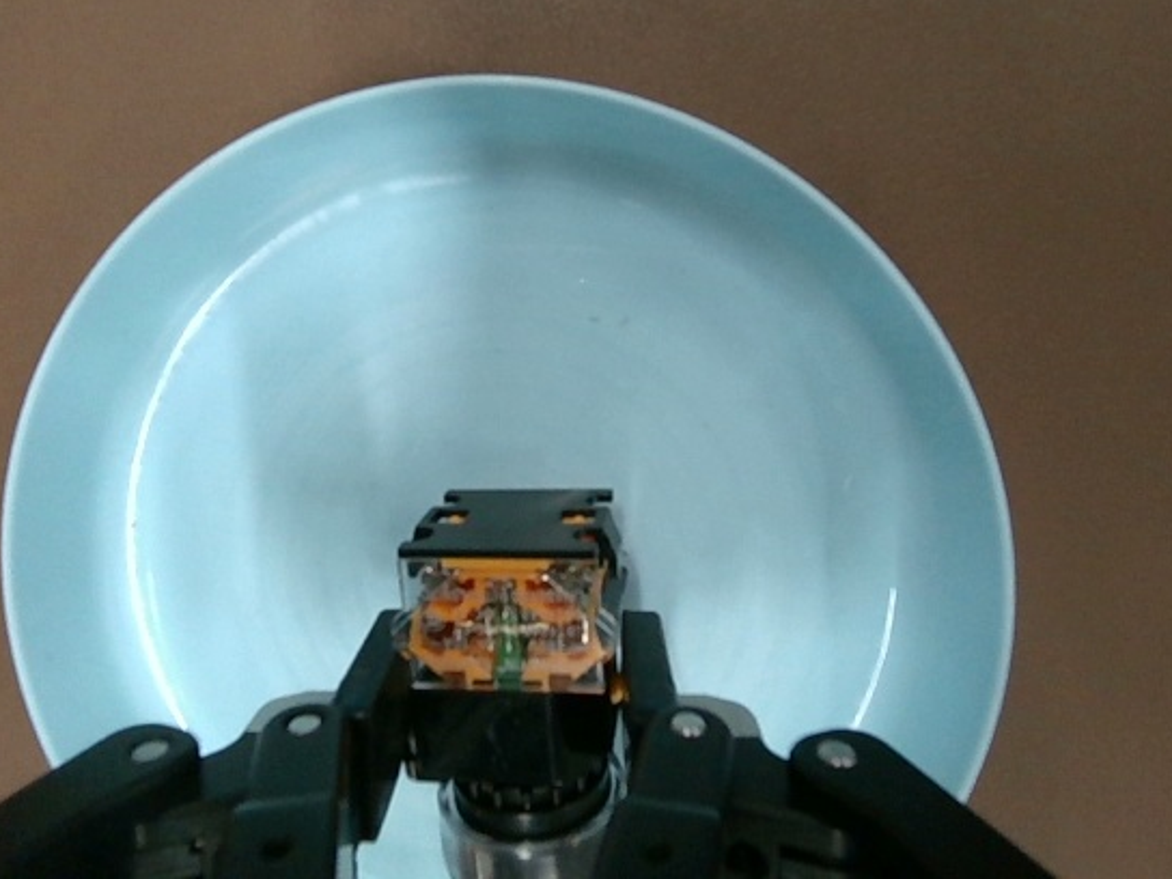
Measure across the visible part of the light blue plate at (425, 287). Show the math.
Physical size ≈ 17.3 cm
Opposite edges: (23, 410), (990, 445)
Apparent size = √((990 - 23)² + (445 - 410)²) = 968 px
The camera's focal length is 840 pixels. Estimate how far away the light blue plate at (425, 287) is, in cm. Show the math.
Depth = focal length × physical size / apparent size = 840 × 17.3 / 968 = 15.0 cm
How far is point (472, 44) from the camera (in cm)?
16.1
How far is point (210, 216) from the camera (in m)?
0.15
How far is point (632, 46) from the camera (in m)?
0.16
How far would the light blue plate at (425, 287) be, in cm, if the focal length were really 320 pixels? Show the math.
Depth = focal length × physical size / apparent size = 320 × 17.3 / 968 = 5.7 cm
